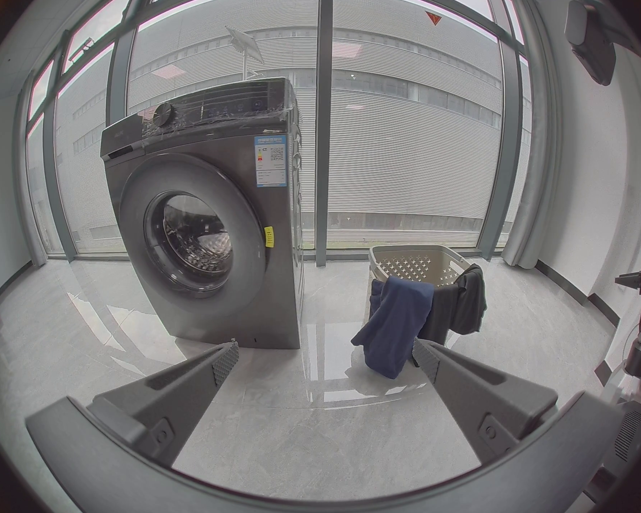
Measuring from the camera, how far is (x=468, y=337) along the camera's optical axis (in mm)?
685

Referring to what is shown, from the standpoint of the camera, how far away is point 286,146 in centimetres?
34.8

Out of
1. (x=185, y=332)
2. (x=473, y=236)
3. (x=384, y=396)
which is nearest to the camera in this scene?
(x=384, y=396)

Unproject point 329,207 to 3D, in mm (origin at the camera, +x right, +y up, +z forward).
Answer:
(62, 323, 1220)

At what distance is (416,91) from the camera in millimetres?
847

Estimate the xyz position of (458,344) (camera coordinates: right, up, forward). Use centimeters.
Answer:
(60.1, -39.2, 66.1)

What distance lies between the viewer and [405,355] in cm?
53.4

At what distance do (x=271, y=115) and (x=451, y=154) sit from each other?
1350mm

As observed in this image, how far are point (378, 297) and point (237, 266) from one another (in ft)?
1.394

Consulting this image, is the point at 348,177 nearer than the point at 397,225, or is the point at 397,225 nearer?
the point at 348,177

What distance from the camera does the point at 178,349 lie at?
626 mm

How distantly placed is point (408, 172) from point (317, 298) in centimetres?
100.0

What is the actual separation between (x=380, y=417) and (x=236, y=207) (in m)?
0.705

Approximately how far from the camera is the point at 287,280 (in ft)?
1.674

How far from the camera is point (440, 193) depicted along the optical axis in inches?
47.01

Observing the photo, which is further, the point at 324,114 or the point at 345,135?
the point at 345,135

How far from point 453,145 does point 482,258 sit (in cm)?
101.1

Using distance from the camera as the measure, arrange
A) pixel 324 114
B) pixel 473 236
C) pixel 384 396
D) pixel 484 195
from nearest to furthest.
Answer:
pixel 384 396 → pixel 324 114 → pixel 484 195 → pixel 473 236

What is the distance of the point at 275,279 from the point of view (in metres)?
0.508

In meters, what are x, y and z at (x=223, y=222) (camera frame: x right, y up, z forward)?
(-0.227, 0.078, 0.408)

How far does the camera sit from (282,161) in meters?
0.362

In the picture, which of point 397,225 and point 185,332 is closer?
point 185,332

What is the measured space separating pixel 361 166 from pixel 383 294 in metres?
0.890
